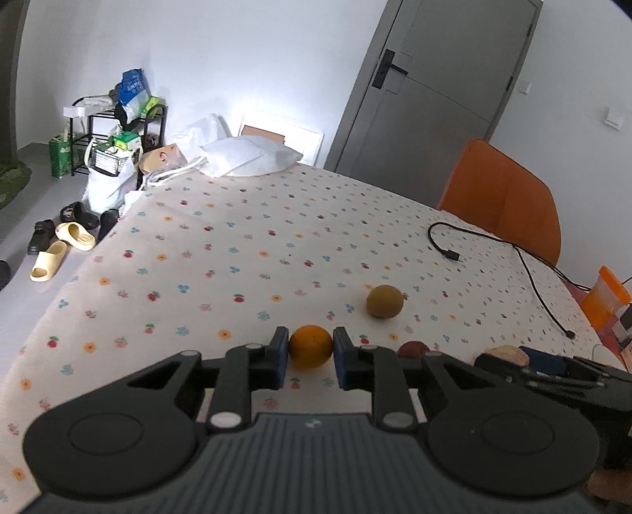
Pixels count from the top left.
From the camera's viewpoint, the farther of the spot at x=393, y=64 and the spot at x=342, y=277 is the spot at x=393, y=64.
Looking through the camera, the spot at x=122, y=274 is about 0.170 m away.
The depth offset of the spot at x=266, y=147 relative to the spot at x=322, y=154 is -1.263 m.
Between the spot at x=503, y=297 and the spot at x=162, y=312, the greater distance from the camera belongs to the spot at x=503, y=297.
